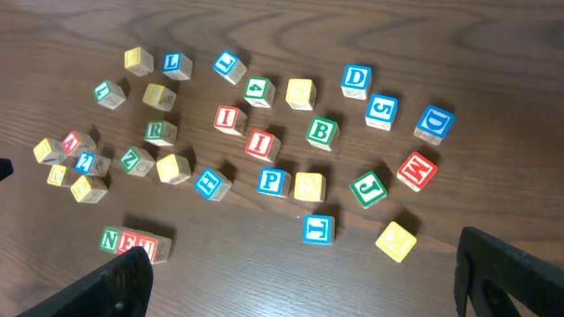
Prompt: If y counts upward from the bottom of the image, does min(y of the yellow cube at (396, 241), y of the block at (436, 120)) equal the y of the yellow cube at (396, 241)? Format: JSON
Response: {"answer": "yes"}

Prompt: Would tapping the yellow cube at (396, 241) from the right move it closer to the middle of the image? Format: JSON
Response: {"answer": "yes"}

